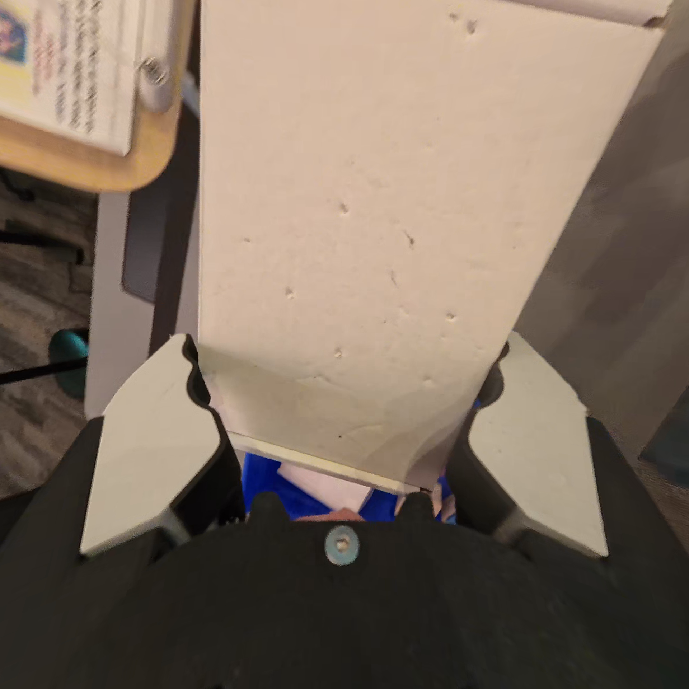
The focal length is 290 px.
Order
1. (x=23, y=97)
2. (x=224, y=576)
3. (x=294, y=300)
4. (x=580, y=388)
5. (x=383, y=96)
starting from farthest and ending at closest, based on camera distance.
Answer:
(x=580, y=388), (x=23, y=97), (x=294, y=300), (x=383, y=96), (x=224, y=576)

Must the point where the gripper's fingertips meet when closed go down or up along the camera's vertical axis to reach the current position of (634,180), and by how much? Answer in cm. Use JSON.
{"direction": "up", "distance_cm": 13.0}

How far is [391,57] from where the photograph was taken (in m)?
0.069

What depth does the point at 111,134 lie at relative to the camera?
0.189 m

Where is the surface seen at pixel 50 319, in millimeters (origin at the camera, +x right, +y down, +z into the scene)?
(-1658, -139, 1631)

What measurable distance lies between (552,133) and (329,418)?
4.25 inches

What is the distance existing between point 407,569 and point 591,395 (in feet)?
1.093

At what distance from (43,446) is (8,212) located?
4.579 feet

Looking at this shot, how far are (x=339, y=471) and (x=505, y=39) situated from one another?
0.141 m

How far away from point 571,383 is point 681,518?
42.20 inches

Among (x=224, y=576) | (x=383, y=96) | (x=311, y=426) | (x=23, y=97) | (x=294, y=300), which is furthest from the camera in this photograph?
(x=23, y=97)

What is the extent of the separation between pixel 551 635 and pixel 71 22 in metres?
0.318

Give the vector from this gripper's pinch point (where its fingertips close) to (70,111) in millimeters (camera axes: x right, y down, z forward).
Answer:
(-169, -133, 36)

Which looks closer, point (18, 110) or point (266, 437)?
point (266, 437)

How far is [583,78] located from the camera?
0.211ft

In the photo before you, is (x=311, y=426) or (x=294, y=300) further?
(x=311, y=426)

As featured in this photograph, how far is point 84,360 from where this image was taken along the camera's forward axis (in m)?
1.447

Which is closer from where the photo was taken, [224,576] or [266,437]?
[224,576]

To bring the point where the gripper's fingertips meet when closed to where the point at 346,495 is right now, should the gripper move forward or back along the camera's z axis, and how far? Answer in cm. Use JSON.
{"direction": "forward", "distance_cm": 17.9}

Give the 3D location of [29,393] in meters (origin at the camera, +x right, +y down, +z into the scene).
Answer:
(-1.957, 0.307, 1.797)

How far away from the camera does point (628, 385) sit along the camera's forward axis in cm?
27.3

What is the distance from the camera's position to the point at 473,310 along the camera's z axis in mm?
90

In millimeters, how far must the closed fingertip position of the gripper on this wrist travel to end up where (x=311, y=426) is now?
52

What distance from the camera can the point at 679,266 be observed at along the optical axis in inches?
9.74

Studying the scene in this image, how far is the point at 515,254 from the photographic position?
8.1 centimetres

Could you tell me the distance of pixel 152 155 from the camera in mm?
205

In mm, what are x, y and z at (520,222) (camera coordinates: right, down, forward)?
(47, -33, 78)
